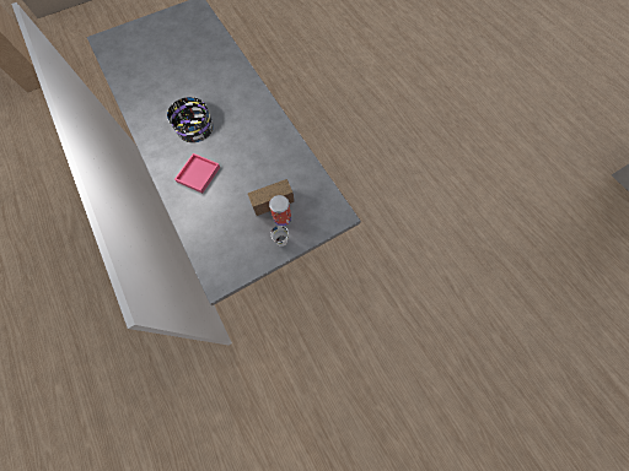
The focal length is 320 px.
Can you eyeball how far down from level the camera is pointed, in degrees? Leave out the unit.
69
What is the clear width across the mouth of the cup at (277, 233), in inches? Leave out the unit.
2.3
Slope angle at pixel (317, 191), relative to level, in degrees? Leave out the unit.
0
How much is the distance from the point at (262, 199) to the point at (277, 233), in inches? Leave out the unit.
5.2
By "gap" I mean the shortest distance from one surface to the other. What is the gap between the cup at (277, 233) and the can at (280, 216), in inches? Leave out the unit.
1.1
